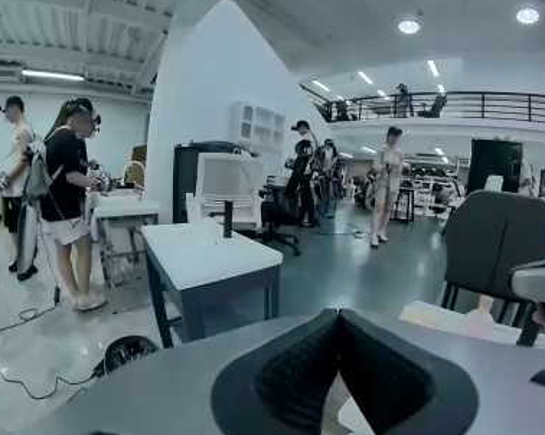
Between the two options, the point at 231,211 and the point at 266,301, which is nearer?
the point at 266,301

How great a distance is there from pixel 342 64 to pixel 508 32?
16.900 ft

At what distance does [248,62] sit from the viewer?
3.275 m

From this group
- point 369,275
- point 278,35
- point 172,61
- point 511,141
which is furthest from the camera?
point 278,35

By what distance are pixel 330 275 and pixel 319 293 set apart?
0.310 meters

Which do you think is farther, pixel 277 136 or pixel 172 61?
pixel 277 136

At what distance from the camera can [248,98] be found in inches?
135.72

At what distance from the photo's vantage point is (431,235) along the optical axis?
2972 millimetres

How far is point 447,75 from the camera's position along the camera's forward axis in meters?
4.210

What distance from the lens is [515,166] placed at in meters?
0.887

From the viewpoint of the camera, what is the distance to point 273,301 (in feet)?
3.001

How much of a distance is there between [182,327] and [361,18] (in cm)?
774.4

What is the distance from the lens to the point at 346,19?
4720 millimetres

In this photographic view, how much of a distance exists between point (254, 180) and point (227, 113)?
2134 millimetres

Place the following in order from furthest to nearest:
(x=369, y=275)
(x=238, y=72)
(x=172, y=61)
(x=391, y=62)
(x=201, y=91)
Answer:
(x=391, y=62), (x=238, y=72), (x=201, y=91), (x=172, y=61), (x=369, y=275)

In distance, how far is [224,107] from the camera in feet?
10.325

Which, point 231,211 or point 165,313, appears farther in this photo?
point 165,313

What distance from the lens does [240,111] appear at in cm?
332.0

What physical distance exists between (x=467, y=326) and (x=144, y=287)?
7.745 feet

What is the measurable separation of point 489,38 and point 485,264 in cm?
671.7

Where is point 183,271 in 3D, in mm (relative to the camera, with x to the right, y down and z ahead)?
(-288, 173, 711)

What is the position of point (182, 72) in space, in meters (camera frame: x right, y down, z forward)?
(-1.178, -1.690, 2.355)

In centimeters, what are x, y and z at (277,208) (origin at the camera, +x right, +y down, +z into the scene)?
(4.5, -8.9, 211.4)
